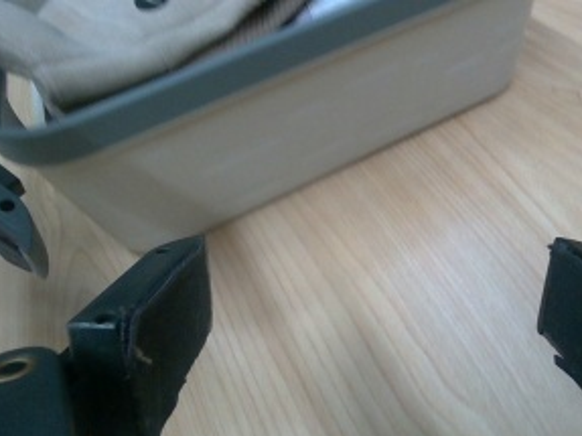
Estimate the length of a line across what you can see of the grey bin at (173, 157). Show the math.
Actual size ≈ 23.5 cm
Edge pixels: (18, 163), (503, 85)
Apparent size = √((503 − 18)² + (163 − 85)²) = 491 px
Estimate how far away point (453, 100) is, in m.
0.236
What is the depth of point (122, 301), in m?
0.065
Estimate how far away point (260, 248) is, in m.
0.219
